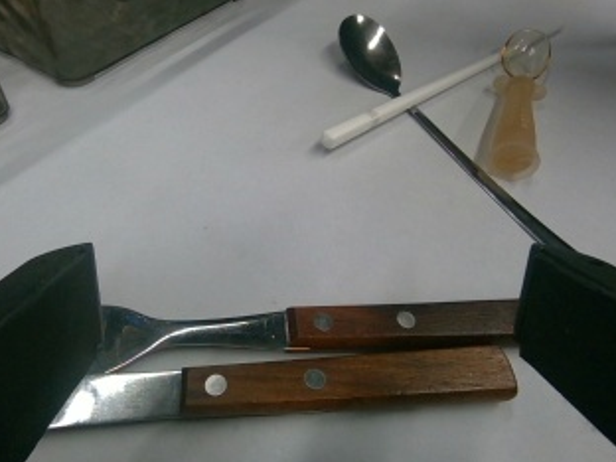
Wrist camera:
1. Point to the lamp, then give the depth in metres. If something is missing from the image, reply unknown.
unknown
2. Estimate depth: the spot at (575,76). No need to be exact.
around 0.29 m
